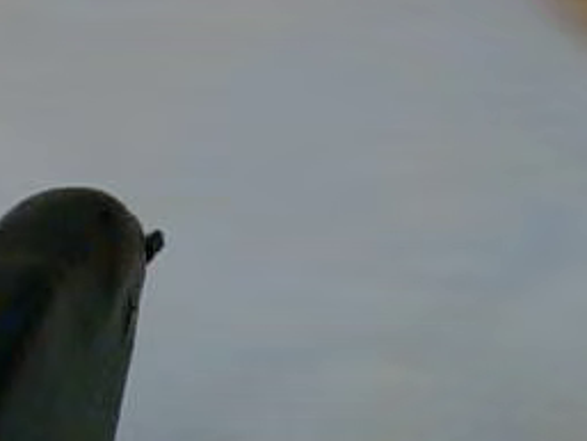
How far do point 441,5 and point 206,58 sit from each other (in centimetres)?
12.9

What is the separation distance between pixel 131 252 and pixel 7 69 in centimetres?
37.8

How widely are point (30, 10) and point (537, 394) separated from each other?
34.8 centimetres

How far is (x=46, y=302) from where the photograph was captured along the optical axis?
7.8 cm

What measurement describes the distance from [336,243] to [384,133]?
0.07m

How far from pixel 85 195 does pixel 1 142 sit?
0.32 m

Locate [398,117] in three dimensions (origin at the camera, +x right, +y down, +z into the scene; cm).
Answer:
(4.6, -4.5, 39.7)

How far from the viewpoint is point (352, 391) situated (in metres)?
0.30

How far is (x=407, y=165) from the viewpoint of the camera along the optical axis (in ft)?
1.21

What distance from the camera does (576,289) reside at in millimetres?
312

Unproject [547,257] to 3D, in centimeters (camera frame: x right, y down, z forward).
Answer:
(9.1, 1.3, 32.3)

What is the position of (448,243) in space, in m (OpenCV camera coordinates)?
(0.057, 0.008, 0.334)

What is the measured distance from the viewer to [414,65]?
0.43m

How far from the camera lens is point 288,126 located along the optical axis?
0.40 meters

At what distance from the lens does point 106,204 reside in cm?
10.1

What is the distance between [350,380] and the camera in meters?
0.30

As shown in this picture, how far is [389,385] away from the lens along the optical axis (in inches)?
11.65

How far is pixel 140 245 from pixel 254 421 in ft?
0.65
